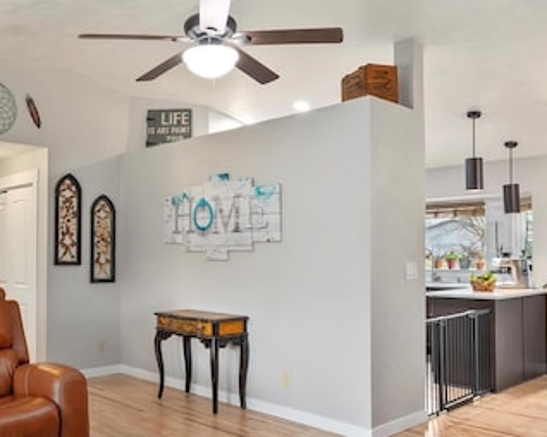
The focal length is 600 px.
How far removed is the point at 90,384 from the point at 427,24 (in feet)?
14.0

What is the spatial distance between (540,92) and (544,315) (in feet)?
8.27

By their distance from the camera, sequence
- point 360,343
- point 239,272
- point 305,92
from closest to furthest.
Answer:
point 360,343 → point 239,272 → point 305,92

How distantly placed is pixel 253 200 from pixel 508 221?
4136 millimetres

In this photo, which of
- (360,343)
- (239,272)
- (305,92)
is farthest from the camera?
(305,92)

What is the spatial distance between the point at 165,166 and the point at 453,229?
469cm

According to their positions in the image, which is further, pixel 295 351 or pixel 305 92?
pixel 305 92

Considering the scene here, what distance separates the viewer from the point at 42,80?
19.2 ft

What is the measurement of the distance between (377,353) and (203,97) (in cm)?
371

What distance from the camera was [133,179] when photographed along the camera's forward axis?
6248mm

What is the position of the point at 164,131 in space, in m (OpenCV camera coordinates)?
(-1.25, -0.98, 6.75)

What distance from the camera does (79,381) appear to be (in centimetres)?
322

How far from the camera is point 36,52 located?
16.5ft

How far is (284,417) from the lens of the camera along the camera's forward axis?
461cm

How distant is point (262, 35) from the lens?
302 cm

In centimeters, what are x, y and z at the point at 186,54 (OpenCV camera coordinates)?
(-43, -80, 294)

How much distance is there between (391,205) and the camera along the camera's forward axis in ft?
14.4

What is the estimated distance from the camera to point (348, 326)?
14.0 feet

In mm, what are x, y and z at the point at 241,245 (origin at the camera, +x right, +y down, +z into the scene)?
(-281, 230, 5054)

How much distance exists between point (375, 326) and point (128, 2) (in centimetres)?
272

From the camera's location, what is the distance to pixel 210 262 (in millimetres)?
5363

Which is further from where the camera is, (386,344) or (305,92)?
(305,92)

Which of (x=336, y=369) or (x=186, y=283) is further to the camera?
(x=186, y=283)
